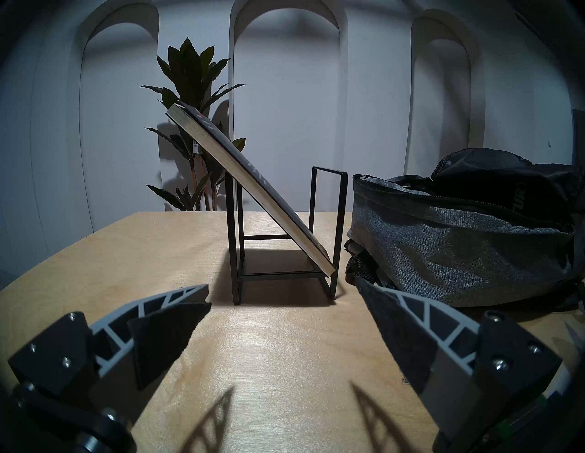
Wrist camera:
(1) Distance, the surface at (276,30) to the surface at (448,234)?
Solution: approximately 1.909 metres
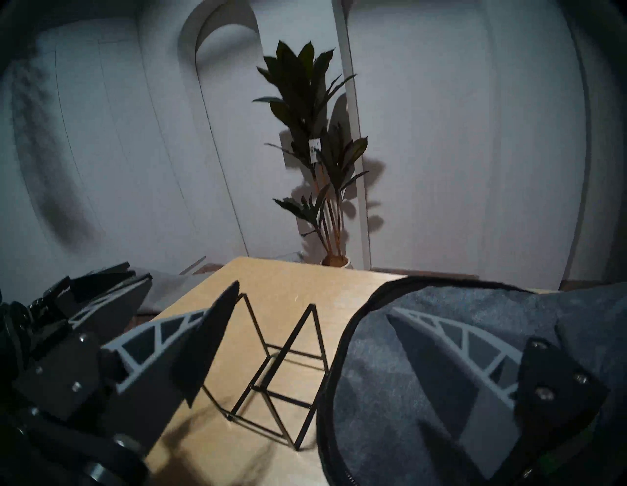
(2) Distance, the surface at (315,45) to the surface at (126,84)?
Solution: approximately 1.569 metres
